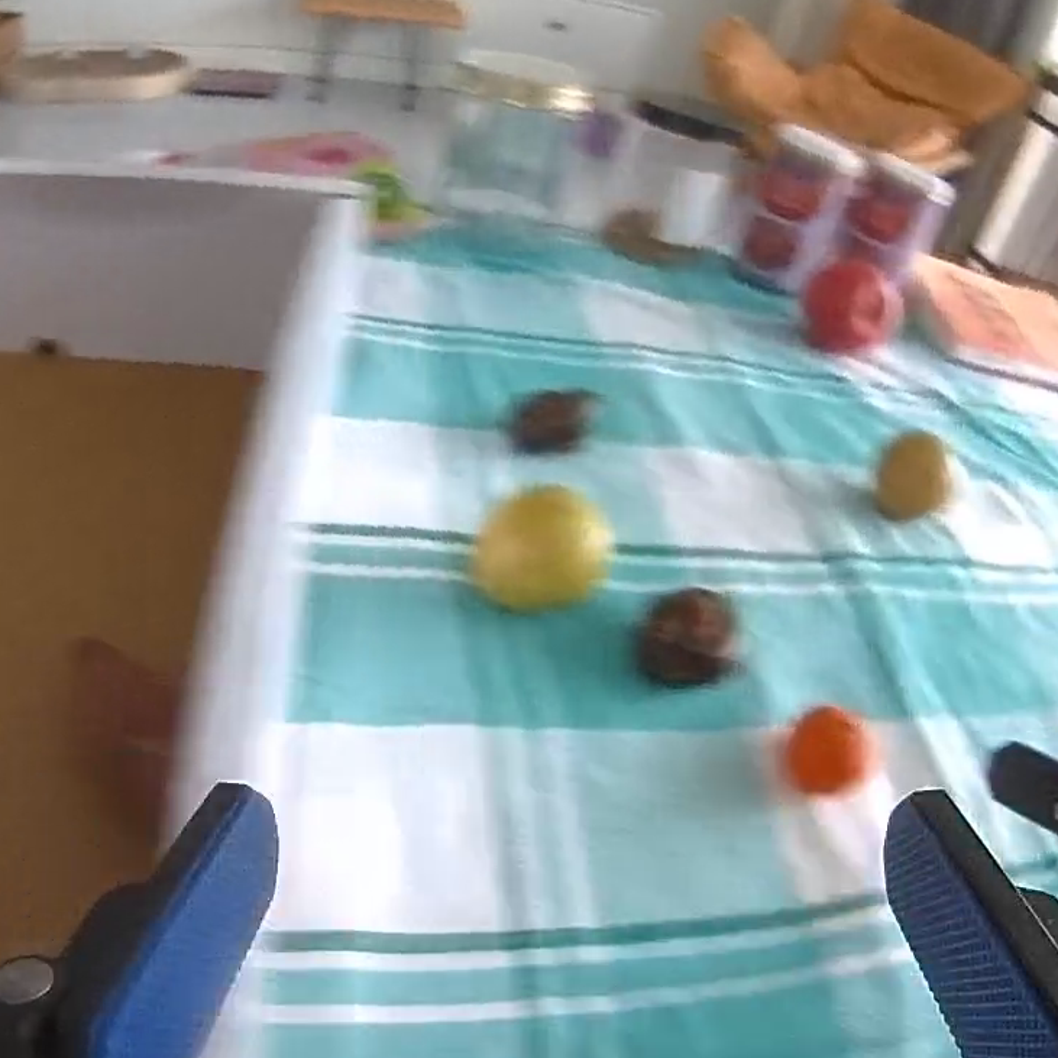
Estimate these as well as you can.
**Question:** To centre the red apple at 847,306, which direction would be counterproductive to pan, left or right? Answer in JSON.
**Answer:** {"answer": "left"}

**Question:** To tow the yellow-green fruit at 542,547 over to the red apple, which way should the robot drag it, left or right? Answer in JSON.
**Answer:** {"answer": "right"}

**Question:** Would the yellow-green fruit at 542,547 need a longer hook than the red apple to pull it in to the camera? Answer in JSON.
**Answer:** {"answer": "no"}

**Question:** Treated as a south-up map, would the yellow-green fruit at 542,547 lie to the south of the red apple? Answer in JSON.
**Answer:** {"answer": "no"}

